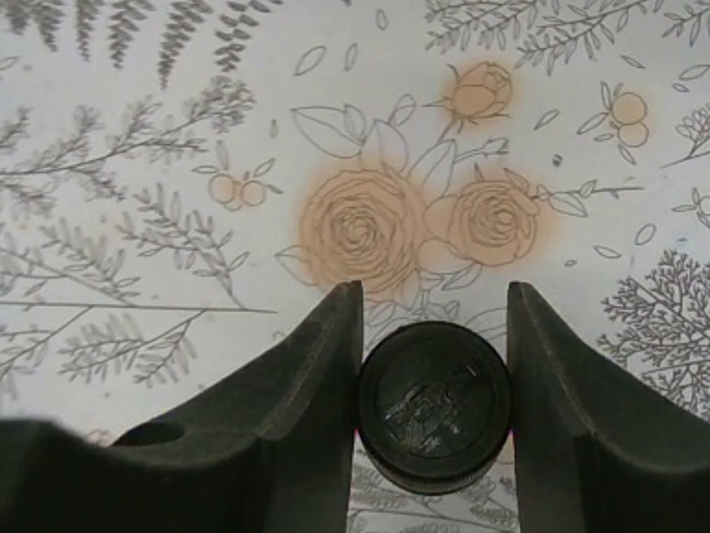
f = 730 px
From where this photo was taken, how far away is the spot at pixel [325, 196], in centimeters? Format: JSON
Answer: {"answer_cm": 22.9}
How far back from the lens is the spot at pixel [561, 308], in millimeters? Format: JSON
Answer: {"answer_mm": 211}
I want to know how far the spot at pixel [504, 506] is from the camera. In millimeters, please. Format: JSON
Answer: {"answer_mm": 217}
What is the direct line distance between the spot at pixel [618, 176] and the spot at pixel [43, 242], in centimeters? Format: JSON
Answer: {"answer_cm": 18.9}
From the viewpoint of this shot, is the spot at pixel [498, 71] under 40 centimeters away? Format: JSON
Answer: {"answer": true}
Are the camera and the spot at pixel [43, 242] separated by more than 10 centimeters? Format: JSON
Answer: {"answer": true}
